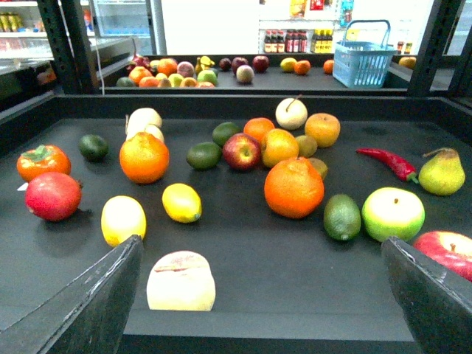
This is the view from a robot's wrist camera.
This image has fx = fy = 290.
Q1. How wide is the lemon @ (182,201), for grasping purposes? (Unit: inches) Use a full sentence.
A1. The lemon @ (182,201) is approximately 2.6 in in width.

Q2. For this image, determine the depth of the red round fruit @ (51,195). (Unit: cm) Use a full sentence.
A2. The camera is separated from the red round fruit @ (51,195) by 47.8 cm.

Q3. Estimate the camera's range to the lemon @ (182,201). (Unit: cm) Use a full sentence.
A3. The distance from the camera to the lemon @ (182,201) is 49.1 cm.

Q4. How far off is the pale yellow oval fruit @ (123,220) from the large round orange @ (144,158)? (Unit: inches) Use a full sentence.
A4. Going straight from the large round orange @ (144,158) to the pale yellow oval fruit @ (123,220) covers 7.0 in.

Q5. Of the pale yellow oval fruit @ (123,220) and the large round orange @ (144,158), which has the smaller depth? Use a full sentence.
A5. In the comparison between the pale yellow oval fruit @ (123,220) and the large round orange @ (144,158), the closer to the camera is the pale yellow oval fruit.

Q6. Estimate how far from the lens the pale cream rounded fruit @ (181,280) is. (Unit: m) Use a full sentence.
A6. The z-distance from the camera to the pale cream rounded fruit @ (181,280) is 0.334 m.

